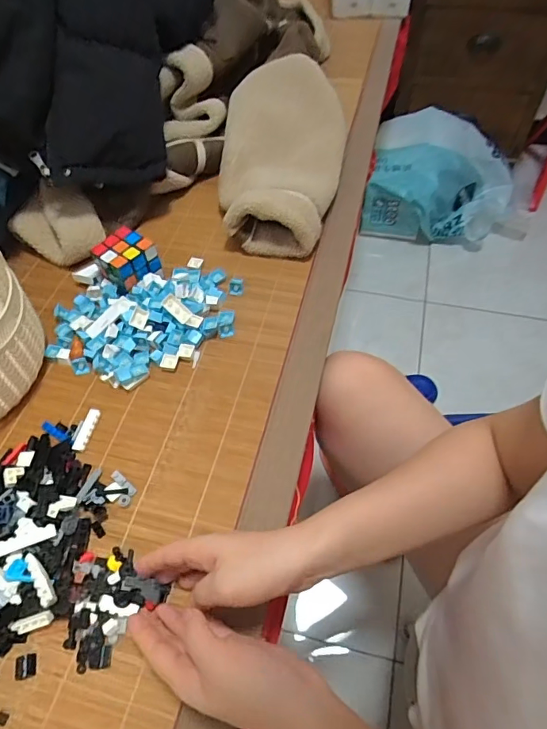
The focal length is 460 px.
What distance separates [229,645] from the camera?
31.0 centimetres

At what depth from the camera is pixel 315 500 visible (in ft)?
2.913

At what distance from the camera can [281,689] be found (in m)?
0.294

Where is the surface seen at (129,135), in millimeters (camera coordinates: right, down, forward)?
(-196, -313, 631)

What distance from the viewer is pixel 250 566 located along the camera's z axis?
1.098ft

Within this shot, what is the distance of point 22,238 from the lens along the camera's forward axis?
65.8 centimetres

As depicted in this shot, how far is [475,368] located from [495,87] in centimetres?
80.2

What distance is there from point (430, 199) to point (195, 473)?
1061 millimetres

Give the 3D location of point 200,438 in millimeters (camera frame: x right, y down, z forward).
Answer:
(-77, 79, 492)

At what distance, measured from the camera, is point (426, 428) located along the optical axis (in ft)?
1.736

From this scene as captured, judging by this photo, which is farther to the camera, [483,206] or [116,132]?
[483,206]

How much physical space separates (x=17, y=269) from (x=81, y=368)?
233mm

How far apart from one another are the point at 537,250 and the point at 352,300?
60.2cm

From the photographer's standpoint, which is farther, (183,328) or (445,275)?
(445,275)

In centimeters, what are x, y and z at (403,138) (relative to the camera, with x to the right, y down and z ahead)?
(36.7, -63.7, 130.2)

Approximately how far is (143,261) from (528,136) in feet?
4.557

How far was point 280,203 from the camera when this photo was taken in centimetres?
60.3

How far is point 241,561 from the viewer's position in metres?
0.338

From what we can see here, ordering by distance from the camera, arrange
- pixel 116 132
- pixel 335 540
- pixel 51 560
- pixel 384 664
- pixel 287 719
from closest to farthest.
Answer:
pixel 287 719 → pixel 335 540 → pixel 51 560 → pixel 116 132 → pixel 384 664

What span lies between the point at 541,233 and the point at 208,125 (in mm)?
1062

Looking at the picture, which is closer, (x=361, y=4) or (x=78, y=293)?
(x=78, y=293)

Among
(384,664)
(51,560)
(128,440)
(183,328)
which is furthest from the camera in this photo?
(384,664)

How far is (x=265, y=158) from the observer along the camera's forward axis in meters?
0.715
